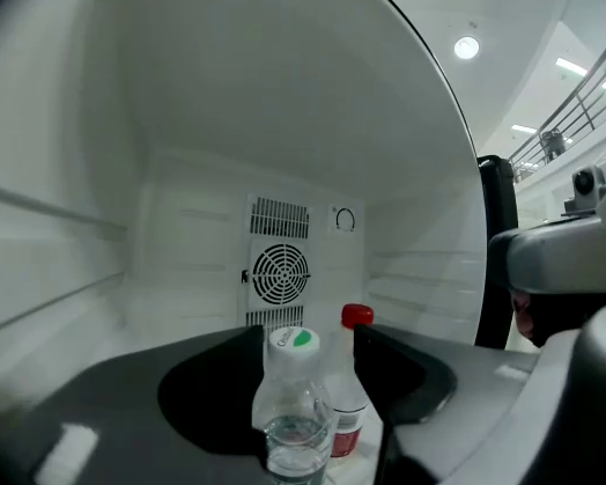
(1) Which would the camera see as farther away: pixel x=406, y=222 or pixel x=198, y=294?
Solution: Probably pixel x=406, y=222.
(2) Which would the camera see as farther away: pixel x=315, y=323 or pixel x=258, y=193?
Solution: Probably pixel x=315, y=323.
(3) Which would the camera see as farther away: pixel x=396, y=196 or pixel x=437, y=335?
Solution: Probably pixel x=396, y=196.
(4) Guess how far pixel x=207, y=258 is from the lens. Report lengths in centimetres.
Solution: 18.1 centimetres or so.
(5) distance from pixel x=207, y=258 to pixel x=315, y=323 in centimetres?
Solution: Roughly 17.4 centimetres.
